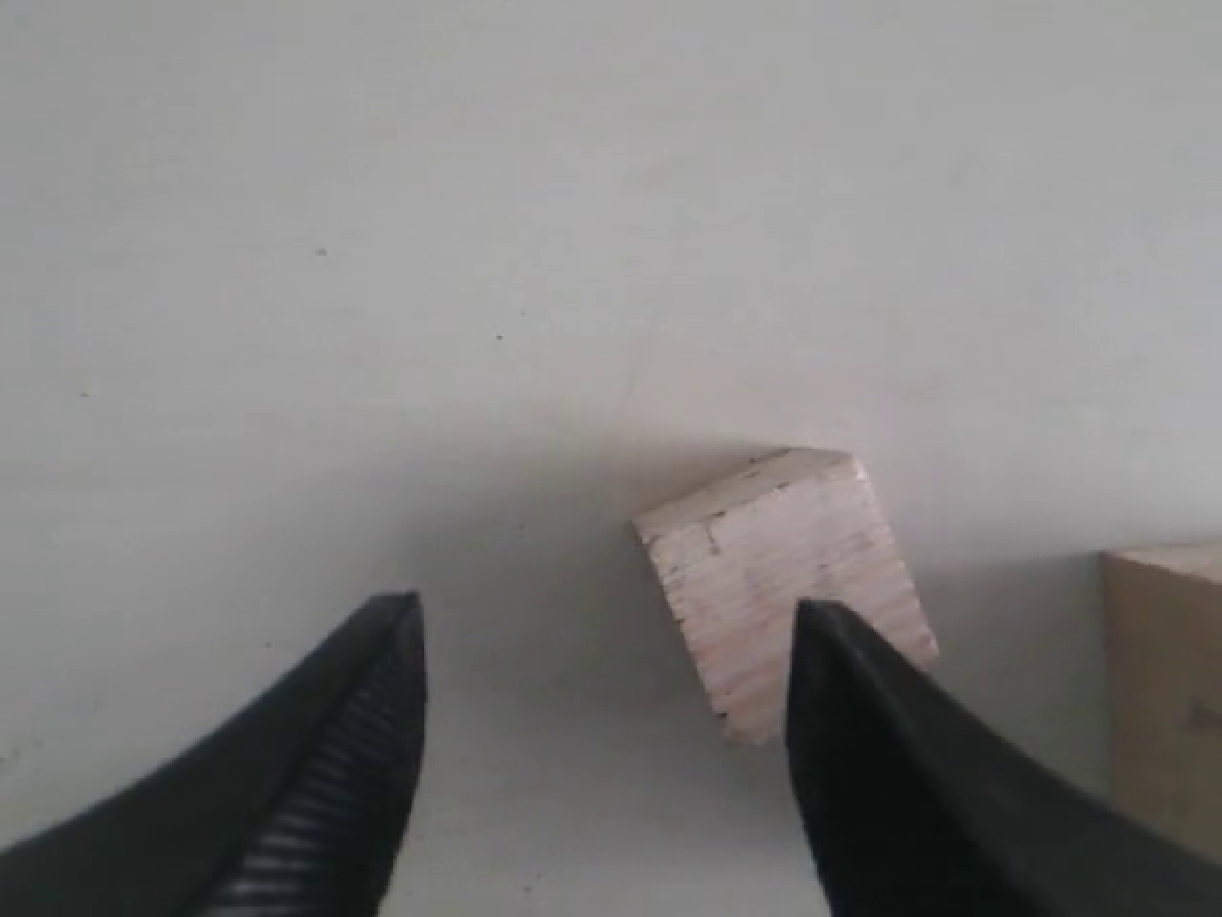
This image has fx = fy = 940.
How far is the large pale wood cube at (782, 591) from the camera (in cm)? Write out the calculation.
Real span ≈ 5.0 cm
Edges: (683, 635), (895, 542)
Span in pixels = √((895 − 683)² + (635 − 542)²) = 232 px
Distance from the camera = focal length × real span ÷ span in pixels = 940 × 5.0 ÷ 232 = 20.3 cm
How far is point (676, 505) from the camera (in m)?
0.236
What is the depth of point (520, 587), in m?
0.248
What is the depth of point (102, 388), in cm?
24.2
